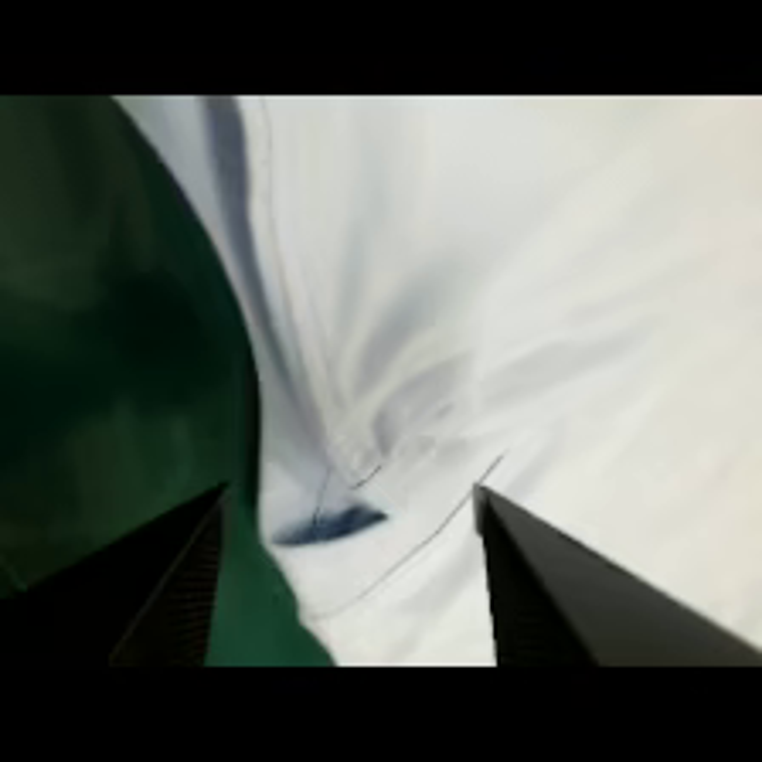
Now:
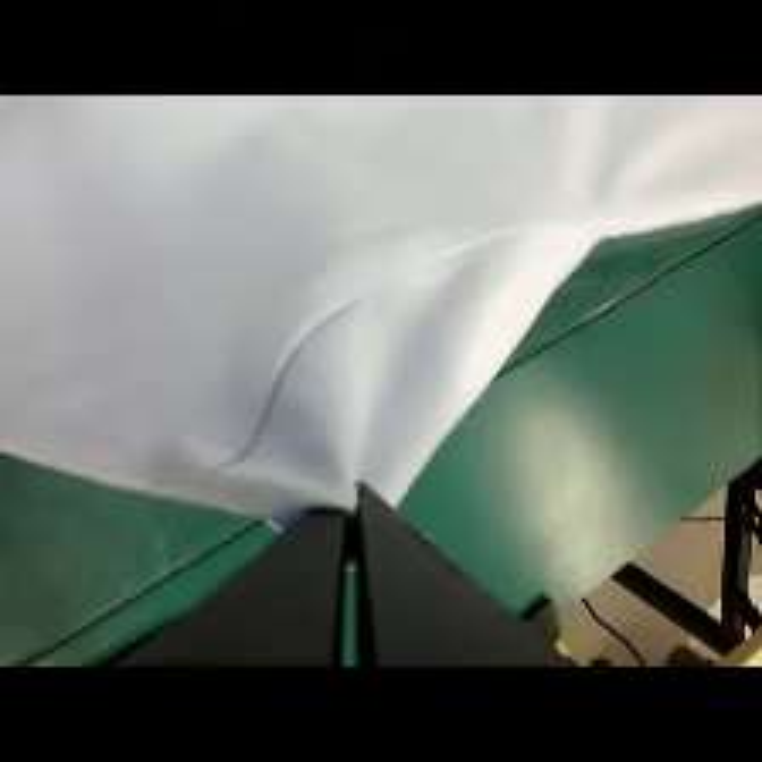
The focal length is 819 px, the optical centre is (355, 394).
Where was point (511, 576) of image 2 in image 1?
out of view
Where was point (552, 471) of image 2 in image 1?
out of view
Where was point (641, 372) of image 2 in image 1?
out of view
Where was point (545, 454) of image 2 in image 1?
out of view
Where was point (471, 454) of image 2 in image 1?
out of view
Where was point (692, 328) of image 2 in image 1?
out of view
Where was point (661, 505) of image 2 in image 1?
out of view
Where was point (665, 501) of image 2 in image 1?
out of view
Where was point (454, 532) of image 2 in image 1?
out of view
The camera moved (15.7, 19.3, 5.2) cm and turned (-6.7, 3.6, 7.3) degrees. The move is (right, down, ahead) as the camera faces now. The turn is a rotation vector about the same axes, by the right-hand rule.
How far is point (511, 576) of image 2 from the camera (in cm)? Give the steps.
In image 1: out of view, so can't triangulate
Estimated depth ≈ 46.2 cm
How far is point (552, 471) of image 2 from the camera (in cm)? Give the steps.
In image 1: out of view, so can't triangulate
Estimated depth ≈ 45.8 cm
